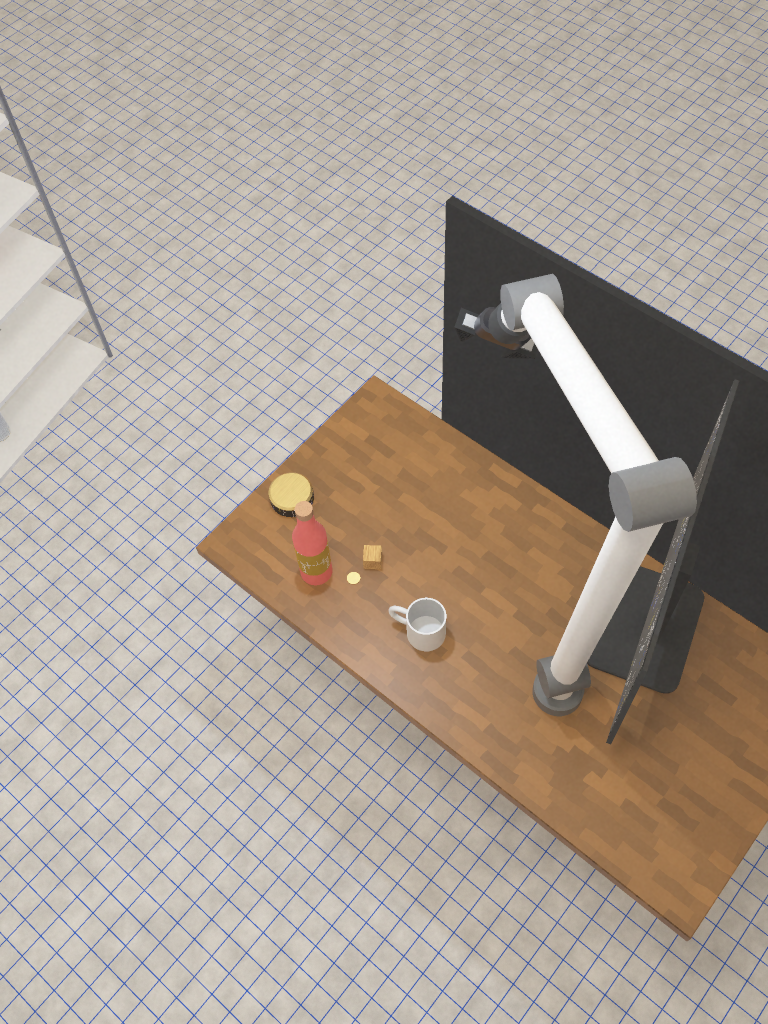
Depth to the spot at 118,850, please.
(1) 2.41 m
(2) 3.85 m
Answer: 1
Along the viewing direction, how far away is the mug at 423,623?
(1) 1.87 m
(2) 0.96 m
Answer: 1
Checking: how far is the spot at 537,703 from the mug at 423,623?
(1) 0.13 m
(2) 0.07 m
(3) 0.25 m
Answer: 3
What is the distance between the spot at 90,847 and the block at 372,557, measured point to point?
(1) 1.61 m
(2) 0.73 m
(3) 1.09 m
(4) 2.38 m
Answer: 3
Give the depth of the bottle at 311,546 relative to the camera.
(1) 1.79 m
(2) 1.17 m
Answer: 1
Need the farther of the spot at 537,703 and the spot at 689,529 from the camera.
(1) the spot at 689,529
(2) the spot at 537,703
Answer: 2
